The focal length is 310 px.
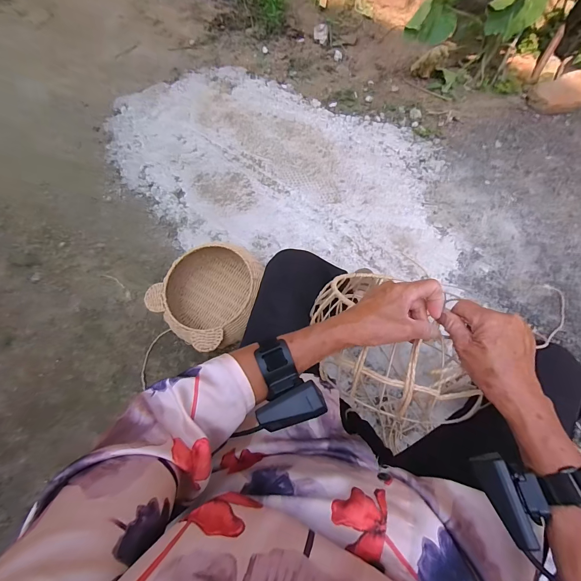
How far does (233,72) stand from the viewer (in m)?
1.44

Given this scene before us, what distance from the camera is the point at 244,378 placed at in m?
0.32

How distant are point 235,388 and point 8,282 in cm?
110.7

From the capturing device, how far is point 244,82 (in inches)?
55.49

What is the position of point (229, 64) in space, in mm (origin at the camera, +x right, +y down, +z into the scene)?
(-294, -1092, 1486)

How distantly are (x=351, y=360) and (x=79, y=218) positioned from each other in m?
1.07

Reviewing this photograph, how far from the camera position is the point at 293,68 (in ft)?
4.87

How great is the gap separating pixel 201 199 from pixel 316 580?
1117 mm

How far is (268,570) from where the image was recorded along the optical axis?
200mm

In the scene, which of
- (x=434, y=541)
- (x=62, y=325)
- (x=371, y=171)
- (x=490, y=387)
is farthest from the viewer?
(x=371, y=171)

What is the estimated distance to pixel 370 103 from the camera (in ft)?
4.47

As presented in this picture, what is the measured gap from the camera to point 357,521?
0.26 m

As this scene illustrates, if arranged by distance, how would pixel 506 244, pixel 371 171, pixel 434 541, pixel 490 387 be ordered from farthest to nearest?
pixel 371 171, pixel 506 244, pixel 490 387, pixel 434 541

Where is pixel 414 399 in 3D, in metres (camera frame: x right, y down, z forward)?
(0.343, 0.301, 0.849)

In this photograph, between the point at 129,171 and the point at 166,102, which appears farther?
the point at 166,102

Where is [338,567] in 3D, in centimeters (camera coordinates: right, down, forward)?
(3.4, 19.5, 21.6)

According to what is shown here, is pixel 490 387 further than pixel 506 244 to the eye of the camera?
No

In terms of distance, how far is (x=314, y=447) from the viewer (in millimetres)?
364

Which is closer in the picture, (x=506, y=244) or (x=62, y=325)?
(x=62, y=325)

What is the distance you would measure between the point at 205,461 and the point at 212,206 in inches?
38.29

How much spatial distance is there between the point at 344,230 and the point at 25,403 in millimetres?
1069

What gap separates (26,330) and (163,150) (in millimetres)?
796

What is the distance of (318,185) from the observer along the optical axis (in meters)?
1.15
